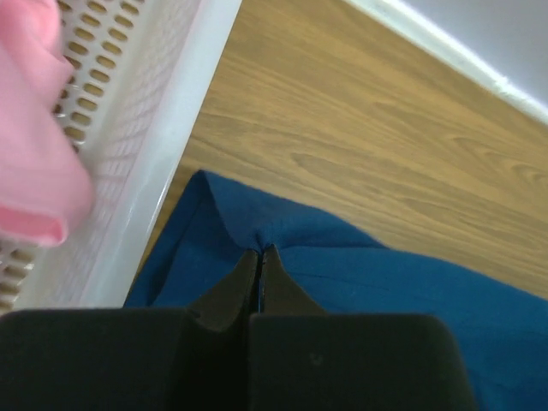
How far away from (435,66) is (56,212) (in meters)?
0.328

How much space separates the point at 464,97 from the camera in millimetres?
327

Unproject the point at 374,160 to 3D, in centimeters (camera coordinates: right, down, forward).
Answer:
(8.4, -4.2, 28.7)

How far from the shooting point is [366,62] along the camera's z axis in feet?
0.928

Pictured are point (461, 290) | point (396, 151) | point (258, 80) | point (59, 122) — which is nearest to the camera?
point (59, 122)

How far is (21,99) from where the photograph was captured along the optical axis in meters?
0.148

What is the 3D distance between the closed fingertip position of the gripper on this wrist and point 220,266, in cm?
9.4

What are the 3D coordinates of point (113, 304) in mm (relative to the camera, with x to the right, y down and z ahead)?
(-59, 34, 121)

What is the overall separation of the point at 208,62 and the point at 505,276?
14.72 inches

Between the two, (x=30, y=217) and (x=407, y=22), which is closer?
(x=30, y=217)

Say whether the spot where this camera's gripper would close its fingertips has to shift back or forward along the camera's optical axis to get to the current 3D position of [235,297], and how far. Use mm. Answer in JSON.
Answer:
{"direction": "back", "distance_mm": 63}

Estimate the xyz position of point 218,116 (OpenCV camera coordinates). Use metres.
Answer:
(-0.040, -0.066, 0.236)

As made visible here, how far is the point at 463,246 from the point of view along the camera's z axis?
0.329 m

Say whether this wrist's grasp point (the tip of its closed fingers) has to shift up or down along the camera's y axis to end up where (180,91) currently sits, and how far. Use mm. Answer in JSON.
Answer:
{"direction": "up", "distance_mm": 63}

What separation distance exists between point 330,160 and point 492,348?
271 mm

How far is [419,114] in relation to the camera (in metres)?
0.306

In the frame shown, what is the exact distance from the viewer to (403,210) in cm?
30.0

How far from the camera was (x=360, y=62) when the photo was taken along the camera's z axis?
0.281 meters

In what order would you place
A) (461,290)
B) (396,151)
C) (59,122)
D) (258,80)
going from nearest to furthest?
(59,122), (258,80), (396,151), (461,290)

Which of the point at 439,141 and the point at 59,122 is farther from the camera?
the point at 439,141

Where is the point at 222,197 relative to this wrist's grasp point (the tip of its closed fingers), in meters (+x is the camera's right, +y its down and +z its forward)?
(-0.031, -0.027, 0.080)

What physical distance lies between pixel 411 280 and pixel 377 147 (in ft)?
0.415

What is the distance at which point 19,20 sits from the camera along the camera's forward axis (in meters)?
0.154

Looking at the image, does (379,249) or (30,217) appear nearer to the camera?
(30,217)

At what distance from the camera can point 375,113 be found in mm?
287

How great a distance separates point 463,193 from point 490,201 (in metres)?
0.040

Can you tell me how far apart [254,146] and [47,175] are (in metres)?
0.135
